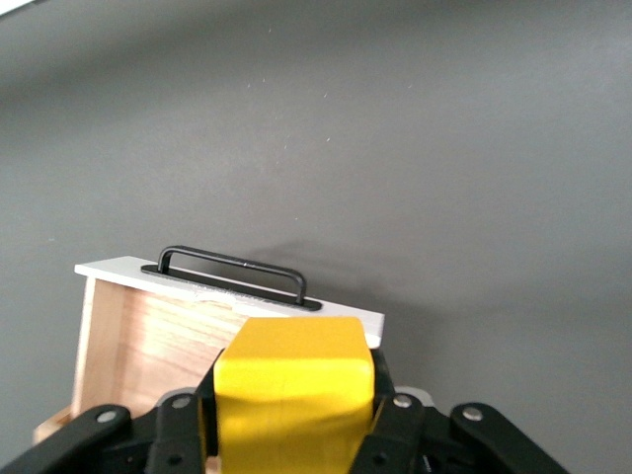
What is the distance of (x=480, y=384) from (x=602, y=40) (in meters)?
0.433

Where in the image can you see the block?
(295, 385)

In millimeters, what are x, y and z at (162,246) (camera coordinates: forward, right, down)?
(559, -229, 12)

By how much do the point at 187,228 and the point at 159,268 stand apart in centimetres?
14.0

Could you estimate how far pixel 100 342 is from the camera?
43.5 centimetres

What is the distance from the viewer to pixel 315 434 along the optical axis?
112mm

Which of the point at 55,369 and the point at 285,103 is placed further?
the point at 55,369

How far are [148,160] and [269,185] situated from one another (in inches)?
7.22

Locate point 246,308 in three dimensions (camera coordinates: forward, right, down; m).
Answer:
(0.362, -0.068, 0.066)

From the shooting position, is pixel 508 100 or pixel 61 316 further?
pixel 61 316

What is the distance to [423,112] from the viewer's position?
18.41 inches

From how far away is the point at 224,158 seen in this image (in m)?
0.523

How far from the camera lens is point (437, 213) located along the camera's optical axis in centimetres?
48.1

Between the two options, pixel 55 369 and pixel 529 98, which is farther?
pixel 55 369

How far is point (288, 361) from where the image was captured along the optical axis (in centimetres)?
11.1

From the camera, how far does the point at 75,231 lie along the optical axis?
58.3cm

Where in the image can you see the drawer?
[148,346]

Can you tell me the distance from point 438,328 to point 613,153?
29.0 cm

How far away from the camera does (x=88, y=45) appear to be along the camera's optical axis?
0.539m
